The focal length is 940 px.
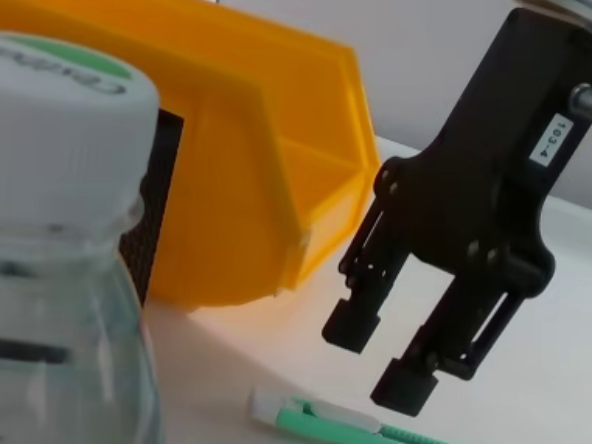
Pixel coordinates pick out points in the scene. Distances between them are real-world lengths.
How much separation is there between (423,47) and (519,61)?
50.6 cm

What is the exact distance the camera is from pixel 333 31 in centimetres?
84.7

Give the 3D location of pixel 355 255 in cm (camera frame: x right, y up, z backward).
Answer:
(2.3, -1.3, -37.6)

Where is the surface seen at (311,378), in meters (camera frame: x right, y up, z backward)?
(0.007, -0.070, -0.426)

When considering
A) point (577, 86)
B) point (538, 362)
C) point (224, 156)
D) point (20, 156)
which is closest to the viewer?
point (20, 156)

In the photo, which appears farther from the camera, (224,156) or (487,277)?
(224,156)

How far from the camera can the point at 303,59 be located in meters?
0.514

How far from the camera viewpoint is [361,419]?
1.268 feet

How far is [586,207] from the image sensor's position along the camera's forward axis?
32.99 inches

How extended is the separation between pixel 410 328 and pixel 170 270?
136 millimetres

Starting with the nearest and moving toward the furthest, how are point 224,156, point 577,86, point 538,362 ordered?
point 577,86 < point 224,156 < point 538,362

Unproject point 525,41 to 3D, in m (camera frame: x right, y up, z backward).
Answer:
(0.079, 0.063, -0.335)

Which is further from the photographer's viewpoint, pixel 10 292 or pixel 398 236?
pixel 398 236

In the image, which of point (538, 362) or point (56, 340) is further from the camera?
point (538, 362)

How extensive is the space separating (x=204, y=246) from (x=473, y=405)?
0.473 feet

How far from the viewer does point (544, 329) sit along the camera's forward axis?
541 mm

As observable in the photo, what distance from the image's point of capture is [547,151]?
0.331m

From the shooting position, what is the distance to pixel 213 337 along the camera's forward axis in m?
0.435

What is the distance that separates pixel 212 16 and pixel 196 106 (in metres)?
0.134

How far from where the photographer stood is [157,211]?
1.200 feet

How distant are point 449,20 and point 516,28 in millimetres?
493

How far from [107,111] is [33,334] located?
0.035 meters

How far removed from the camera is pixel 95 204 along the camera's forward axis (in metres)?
0.126
